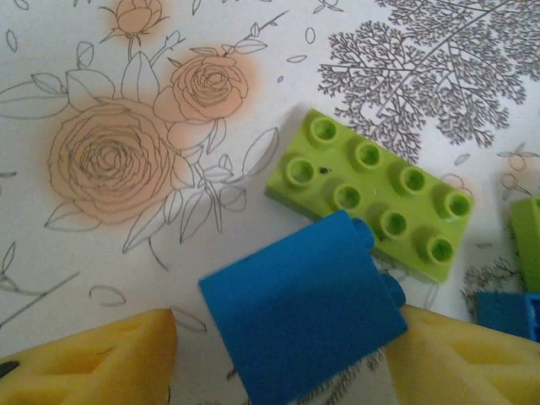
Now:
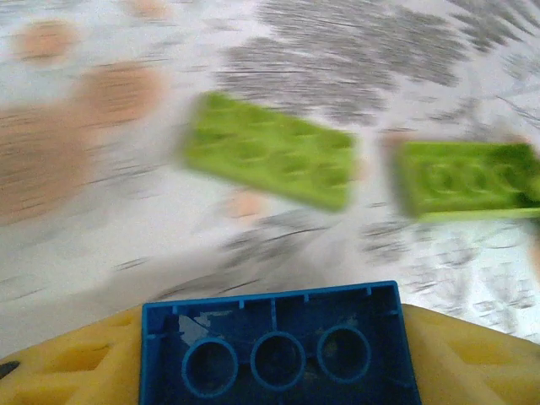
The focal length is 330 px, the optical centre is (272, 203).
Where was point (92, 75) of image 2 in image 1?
[182, 59]
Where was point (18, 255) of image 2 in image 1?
[104, 264]
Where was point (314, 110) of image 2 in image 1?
[425, 122]
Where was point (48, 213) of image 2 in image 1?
[134, 220]
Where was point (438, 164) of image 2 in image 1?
out of view
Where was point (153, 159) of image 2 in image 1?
[244, 167]
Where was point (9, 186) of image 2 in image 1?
[96, 187]
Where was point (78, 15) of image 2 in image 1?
out of view
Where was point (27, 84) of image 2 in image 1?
[115, 67]
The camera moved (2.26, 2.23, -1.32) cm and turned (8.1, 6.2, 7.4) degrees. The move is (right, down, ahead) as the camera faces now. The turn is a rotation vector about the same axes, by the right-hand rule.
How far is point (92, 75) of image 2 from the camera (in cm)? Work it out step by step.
In image 1: (182, 59)
Lens distortion: small
With the camera's turn undone = (182, 59) rotated by (-8.1, -6.2, -7.4) degrees = (133, 122)
Shift in y = 122 - 75 = 47 px
Pixels from centre = 122 - 203 = -81 px
Depth = (focal length * move down - pixels from centre * move ahead) / shift = (330 * 2.23 - (-81) * (-1.32)) / 47 = (735.9 - 106.92) / 47 = 628.98 / 47 = 13.4 cm
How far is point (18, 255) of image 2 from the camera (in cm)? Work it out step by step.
In image 1: (104, 264)
Lens distortion: small
With the camera's turn undone = (104, 264) rotated by (-8.1, -6.2, -7.4) degrees = (61, 346)
Shift in y = 346 - 255 = 91 px
Pixels from centre = 346 - 203 = 143 px
Depth = (focal length * move down - pixels from centre * move ahead) / shift = (330 * 2.23 - 143 * (-1.32)) / 91 = (735.9 - (-188.76)) / 91 = 924.66 / 91 = 10.2 cm
